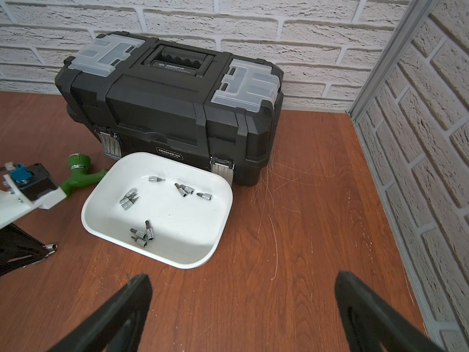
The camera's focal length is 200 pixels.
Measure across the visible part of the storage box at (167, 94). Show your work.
Actual size ~ 21.7 cm
Edges: (155, 153), (178, 44)
Size in the image = sqrt((178 - 155)**2 + (153 - 44)**2) = 111 px
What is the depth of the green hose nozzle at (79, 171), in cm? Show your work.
Actual size ~ 7.1 cm
Edges: (72, 154), (86, 185)
Size in the image = sqrt((86 - 72)**2 + (185 - 154)**2) = 34 px
Depth = focal length * actual size / size in the image = 200 * 7.1 / 34 = 41.8 cm
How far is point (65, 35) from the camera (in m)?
0.495
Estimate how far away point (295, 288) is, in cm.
34.6
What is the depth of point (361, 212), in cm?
42.4
